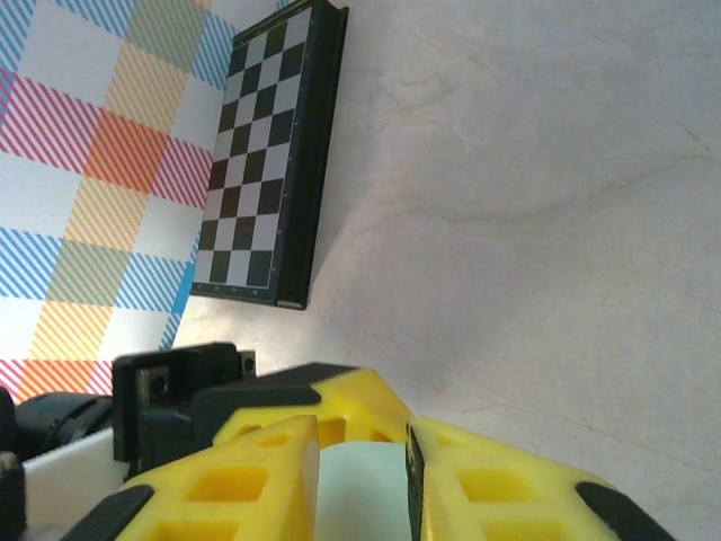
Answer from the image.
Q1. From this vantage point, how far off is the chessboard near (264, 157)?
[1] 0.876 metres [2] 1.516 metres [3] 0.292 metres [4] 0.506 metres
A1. [4]

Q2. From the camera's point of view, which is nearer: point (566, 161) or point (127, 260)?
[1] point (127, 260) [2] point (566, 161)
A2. [2]

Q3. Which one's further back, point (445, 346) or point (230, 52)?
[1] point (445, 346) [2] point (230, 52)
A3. [2]

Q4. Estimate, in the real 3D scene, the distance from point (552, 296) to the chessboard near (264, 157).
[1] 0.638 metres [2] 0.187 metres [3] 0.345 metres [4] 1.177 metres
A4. [3]

